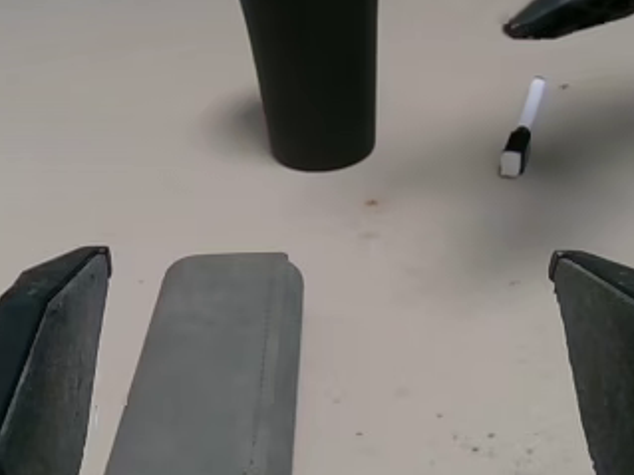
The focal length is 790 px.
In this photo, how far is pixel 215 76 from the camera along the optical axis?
0.542 m

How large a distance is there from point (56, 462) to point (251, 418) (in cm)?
16.3

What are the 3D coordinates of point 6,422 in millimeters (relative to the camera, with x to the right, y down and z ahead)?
(-32, 19, 79)

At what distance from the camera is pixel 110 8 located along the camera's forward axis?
69.8 cm

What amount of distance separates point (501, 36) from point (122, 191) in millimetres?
299

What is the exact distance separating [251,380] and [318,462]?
35mm

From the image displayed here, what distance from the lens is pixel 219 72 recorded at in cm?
54.8

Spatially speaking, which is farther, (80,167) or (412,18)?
(412,18)

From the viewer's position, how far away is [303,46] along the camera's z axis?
37.4 centimetres

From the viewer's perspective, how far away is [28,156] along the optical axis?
464 millimetres

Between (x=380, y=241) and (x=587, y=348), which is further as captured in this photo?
(x=380, y=241)

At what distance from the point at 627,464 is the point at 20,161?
42.7cm

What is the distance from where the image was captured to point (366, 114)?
0.416 metres

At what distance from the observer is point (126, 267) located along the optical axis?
0.363m

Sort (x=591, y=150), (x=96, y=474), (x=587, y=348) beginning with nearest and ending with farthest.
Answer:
(x=587, y=348)
(x=96, y=474)
(x=591, y=150)

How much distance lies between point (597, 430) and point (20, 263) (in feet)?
1.054

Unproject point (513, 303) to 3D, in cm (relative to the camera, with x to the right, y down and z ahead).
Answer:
(7.9, 2.6, 32.4)

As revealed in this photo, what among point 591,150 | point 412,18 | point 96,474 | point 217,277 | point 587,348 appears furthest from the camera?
point 412,18

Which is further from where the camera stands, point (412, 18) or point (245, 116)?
point (412, 18)

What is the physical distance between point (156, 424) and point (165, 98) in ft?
1.027

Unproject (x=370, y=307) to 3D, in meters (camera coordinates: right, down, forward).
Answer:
(0.022, 0.028, 0.328)

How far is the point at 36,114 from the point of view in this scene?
513mm

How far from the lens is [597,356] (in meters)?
0.105
